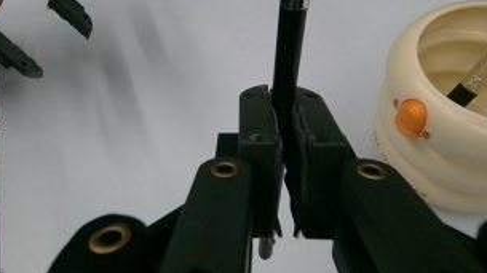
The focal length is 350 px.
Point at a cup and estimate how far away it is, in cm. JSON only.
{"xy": [476, 154], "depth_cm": 16.3}
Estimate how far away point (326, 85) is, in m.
0.30
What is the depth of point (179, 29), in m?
0.38
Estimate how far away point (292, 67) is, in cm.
9.2
